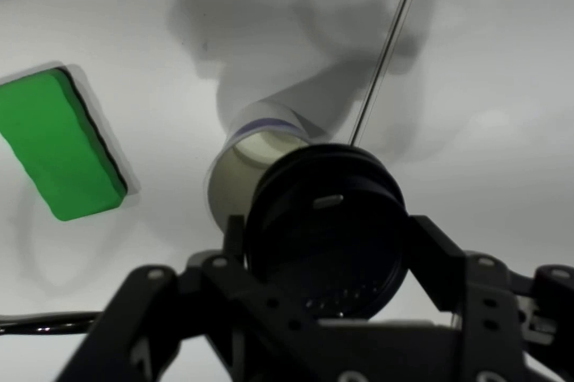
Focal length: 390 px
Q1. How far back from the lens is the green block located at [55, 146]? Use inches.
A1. 10.5

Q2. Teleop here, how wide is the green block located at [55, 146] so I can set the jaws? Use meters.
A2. 0.056

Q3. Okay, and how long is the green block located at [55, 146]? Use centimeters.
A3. 10.3

